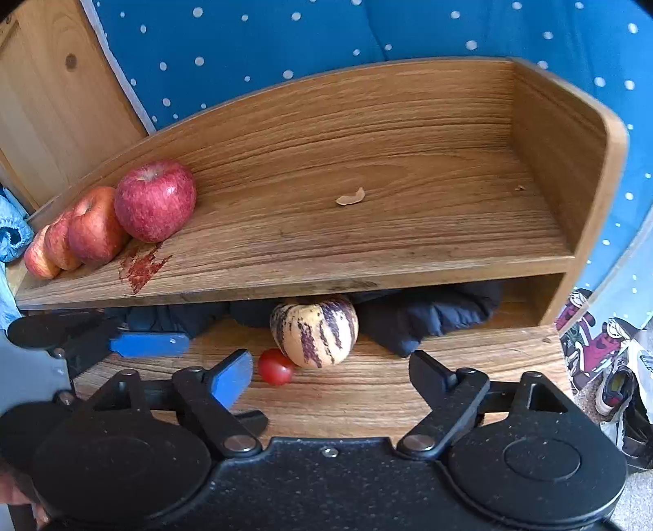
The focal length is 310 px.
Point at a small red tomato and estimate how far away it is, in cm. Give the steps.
Location: (275, 371)
Edges: (260, 355), (289, 382)
Size in the image = sqrt((289 - 260)^2 + (382 - 355)^2) = 40 px
Real size ≈ 2.5 cm
Distance = focal length * real size / size in the image = 310 * 2.5 / 40 = 19.4 cm
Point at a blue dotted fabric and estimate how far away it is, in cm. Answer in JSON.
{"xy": [286, 36], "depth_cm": 14.5}
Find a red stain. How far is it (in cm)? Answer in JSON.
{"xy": [141, 263], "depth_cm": 20.7}
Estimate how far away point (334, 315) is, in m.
0.163
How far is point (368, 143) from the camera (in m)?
0.191
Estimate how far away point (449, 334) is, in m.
0.182
